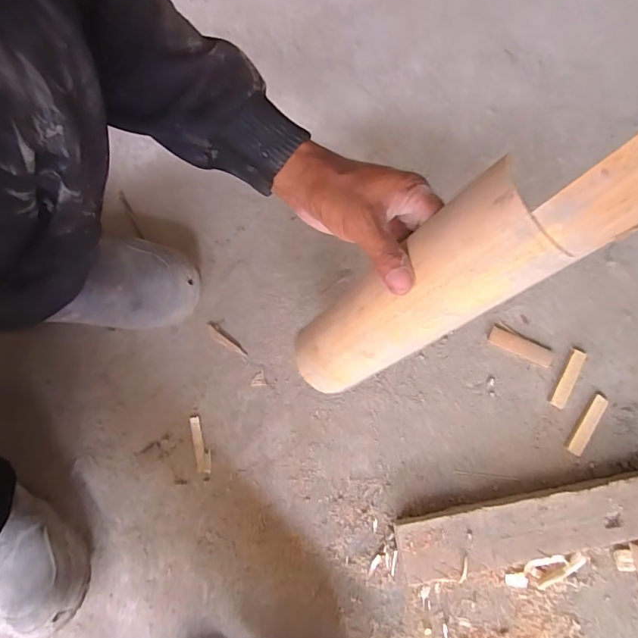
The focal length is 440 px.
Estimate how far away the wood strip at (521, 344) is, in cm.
51.7
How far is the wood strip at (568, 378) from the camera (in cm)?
50.5
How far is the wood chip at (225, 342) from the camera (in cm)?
51.5
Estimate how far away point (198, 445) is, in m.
0.481
